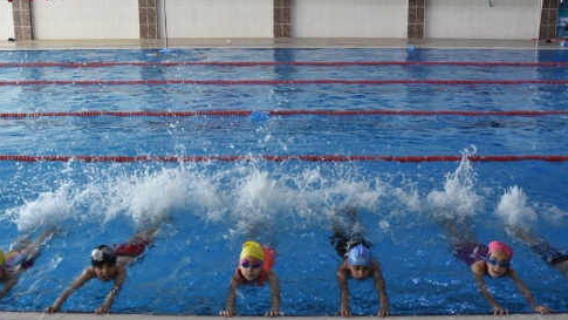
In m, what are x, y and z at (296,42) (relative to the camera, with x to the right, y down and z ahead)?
(0.30, -2.70, 15.15)

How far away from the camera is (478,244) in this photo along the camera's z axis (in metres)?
4.38

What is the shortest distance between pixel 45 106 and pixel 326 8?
9379 mm

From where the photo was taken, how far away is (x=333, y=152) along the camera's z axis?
650 cm

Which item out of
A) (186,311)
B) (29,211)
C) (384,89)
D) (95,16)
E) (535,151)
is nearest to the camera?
(186,311)

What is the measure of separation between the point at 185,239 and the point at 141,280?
2.13 feet

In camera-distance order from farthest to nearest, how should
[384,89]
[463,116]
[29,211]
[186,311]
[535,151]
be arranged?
[384,89]
[463,116]
[535,151]
[29,211]
[186,311]

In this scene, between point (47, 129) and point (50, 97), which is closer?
point (47, 129)

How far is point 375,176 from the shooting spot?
19.0 feet

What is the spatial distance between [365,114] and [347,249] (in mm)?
4134

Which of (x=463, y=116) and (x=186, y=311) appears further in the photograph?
(x=463, y=116)

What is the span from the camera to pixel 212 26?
1663cm

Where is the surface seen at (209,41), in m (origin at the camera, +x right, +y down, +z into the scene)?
(-1.78, -2.81, 15.62)

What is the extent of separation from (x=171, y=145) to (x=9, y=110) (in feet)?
9.43

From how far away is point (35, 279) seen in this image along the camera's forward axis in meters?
4.03

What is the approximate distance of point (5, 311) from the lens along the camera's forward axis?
3.11 meters

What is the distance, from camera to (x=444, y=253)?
4.33 m

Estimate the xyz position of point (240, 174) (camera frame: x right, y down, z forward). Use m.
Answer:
(-0.38, 0.12, 5.85)

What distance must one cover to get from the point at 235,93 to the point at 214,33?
7420mm

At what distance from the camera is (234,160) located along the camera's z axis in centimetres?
624

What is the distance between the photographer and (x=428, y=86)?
1014 cm

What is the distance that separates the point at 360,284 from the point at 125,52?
11.3 m

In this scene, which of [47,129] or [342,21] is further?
[342,21]
